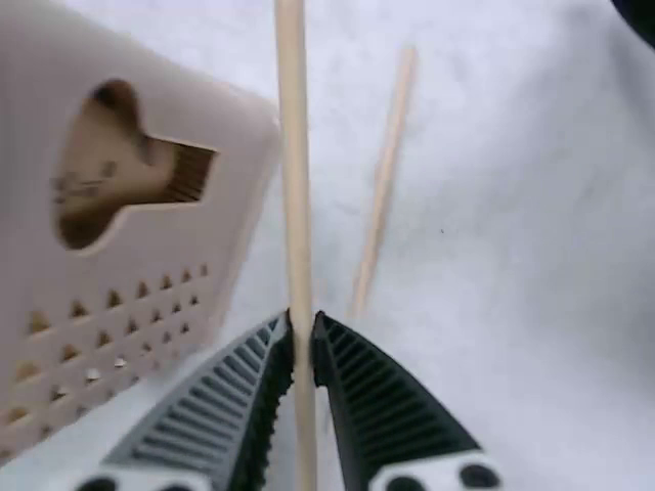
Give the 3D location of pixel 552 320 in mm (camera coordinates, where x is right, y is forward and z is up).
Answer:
(105, 208, -36)

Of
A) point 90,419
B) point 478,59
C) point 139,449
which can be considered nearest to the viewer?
point 139,449

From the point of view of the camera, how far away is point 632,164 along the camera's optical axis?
7.45 inches

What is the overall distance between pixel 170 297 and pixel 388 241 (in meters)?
0.100

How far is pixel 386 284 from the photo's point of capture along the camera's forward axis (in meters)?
0.222

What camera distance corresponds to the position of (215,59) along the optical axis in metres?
0.218

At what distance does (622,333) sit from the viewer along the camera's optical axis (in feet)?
0.666

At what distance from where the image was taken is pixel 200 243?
200 mm

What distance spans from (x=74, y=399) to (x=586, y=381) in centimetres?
21.1

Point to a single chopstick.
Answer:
(295, 185)

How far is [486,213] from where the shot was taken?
0.205 meters

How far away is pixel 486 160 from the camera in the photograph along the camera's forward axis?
0.200m

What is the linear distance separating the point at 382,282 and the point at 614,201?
0.103 metres

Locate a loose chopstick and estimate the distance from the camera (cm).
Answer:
(380, 195), 21.4 cm

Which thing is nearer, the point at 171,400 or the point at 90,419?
the point at 171,400

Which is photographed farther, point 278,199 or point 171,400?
point 278,199

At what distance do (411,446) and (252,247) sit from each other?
0.159m

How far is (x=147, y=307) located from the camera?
182 millimetres

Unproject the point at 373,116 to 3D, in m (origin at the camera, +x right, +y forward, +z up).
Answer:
(0.025, 0.207, 0.055)
